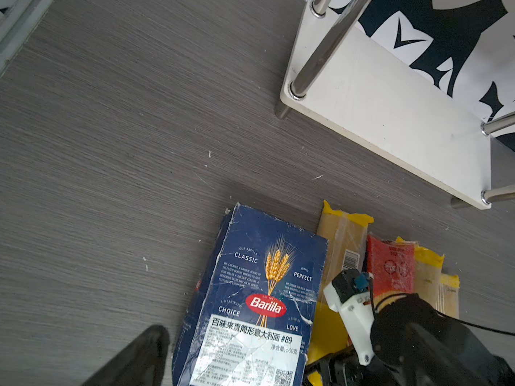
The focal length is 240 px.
If the aim is to nudge the Barilla pack at (242, 344) so it ends up further from the red pack at (389, 256), should the gripper contact the Barilla pack at (242, 344) on its right or left side from the camera's perspective?

right

Which horizontal direction in the image must a gripper holding the Barilla pack at (242, 344) go to deliver it to the red pack at (389, 256), left or right?

right

If someone wrongly assumed the Barilla pack at (242, 344) and the red pack at (389, 256) were equally far from the camera, would they underestimate or overestimate how big the red pack at (389, 256) is compared with the Barilla pack at (242, 344)?

underestimate

